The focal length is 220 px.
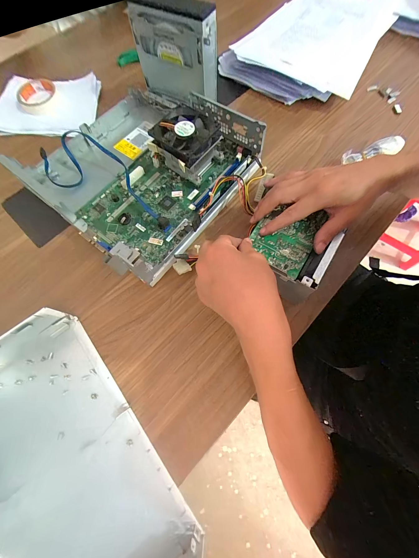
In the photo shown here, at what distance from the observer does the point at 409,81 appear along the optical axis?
0.54 m

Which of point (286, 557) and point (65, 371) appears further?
point (286, 557)

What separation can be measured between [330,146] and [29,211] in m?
0.62

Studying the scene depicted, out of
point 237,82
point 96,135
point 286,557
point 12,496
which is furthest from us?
point 286,557

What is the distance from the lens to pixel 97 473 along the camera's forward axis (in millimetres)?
282

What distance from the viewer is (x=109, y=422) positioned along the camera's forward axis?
30.0 cm

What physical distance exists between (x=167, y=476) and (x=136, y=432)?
0.209ft

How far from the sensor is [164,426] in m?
0.30

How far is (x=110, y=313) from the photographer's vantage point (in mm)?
352

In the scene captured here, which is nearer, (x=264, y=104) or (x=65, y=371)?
(x=65, y=371)

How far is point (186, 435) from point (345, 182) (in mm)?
376

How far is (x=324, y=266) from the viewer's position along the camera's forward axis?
11.14 inches

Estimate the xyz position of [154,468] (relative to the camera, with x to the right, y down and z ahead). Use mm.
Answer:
(-69, 240, 283)

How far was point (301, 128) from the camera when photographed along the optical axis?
19.42 inches

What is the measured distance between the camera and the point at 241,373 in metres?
0.32

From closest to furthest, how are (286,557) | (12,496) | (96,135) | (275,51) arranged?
(12,496) < (96,135) < (275,51) < (286,557)

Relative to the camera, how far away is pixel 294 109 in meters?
0.52

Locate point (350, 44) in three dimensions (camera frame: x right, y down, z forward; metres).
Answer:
(0.474, -0.787, 0.749)

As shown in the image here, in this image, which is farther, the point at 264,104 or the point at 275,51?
the point at 275,51

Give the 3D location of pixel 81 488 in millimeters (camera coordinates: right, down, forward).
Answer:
(-158, 259, 275)

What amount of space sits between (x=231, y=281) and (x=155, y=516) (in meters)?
0.30

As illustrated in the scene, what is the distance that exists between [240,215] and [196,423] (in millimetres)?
341

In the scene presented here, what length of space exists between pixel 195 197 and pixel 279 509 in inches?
42.85
